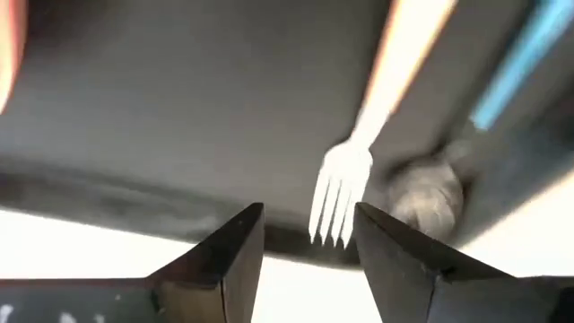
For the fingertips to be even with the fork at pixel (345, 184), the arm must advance 5 cm.
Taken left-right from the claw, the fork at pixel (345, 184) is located 2 cm right.
